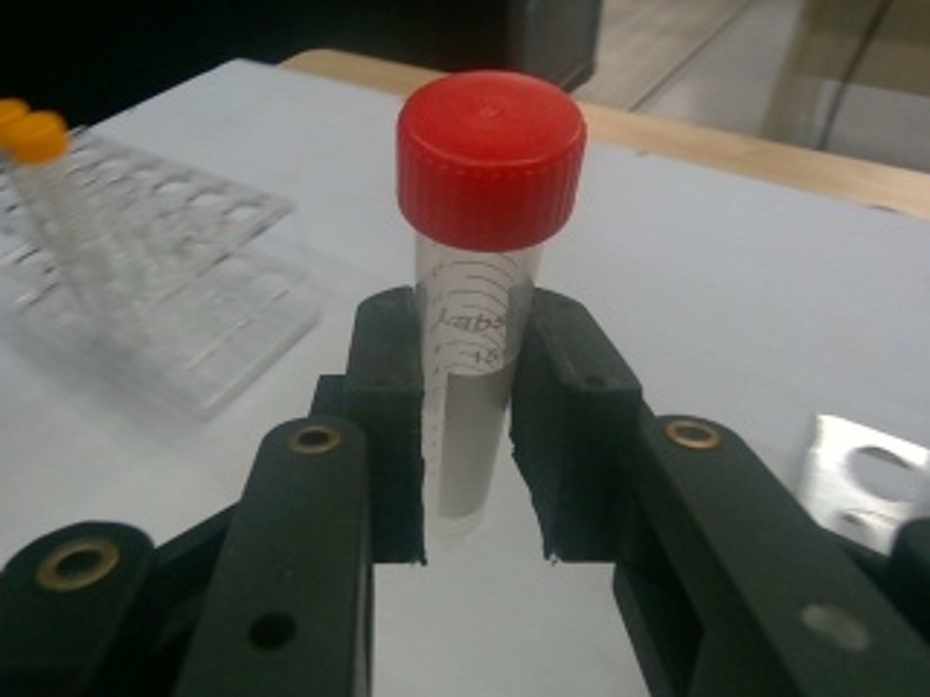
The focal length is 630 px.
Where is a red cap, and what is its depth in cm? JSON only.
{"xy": [492, 123], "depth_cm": 6.5}
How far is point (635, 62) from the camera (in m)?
2.271
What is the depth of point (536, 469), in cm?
8.8
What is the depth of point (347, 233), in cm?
38.7
